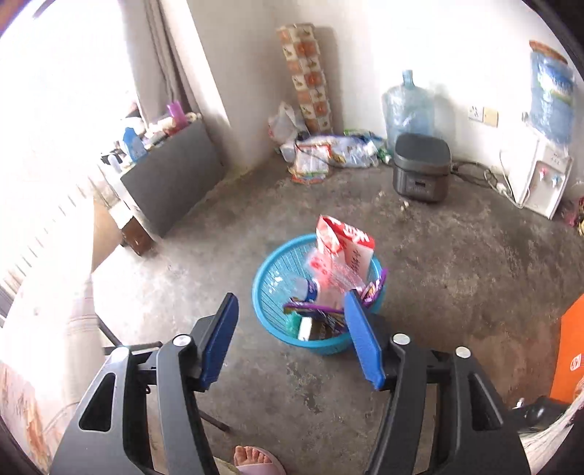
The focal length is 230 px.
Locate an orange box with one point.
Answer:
[569, 351]

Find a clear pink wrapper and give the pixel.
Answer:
(329, 274)

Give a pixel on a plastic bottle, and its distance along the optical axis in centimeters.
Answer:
(305, 287), 44.8 centimeters

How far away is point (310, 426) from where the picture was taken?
390 mm

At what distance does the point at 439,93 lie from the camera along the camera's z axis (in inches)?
30.57

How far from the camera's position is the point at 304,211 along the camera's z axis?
91.1 centimetres

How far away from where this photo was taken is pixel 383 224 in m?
0.753

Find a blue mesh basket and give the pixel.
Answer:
[272,278]

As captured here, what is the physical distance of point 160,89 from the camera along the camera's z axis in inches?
38.78

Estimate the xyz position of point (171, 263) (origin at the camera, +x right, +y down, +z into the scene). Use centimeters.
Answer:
(-52.4, 10.2, 89.8)

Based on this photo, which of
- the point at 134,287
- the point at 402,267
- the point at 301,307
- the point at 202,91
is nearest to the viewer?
the point at 301,307

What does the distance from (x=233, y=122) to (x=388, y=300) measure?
114.4 centimetres

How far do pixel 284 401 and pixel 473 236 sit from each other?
804 mm

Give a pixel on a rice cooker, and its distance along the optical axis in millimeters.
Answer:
(422, 166), 653 millimeters

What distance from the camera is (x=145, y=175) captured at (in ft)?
2.876

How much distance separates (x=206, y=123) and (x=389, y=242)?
1250 millimetres

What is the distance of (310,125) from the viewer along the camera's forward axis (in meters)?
1.275

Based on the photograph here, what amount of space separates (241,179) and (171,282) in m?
0.692

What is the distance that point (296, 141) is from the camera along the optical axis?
1.175 m

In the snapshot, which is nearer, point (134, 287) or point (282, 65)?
point (134, 287)

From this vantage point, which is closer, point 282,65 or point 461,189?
point 461,189

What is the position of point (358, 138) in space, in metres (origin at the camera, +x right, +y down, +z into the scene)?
(0.391, -0.577, 1.134)

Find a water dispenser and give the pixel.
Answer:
(544, 179)
